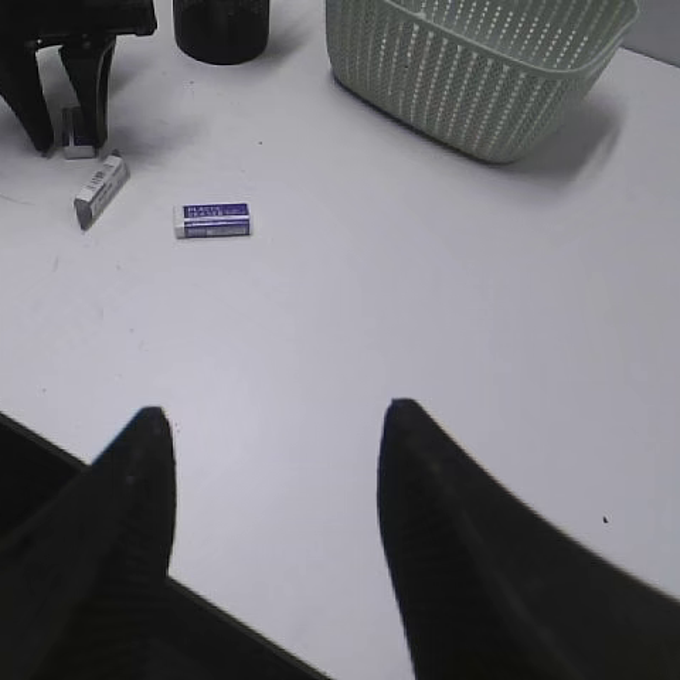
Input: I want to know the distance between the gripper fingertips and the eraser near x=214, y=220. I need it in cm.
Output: approximately 33.1cm
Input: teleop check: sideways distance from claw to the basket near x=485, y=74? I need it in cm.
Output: right: 13.6cm
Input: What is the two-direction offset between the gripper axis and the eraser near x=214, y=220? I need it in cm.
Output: left: 3.6cm, down: 5.4cm
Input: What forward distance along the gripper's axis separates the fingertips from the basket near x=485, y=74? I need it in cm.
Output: approximately 36.4cm
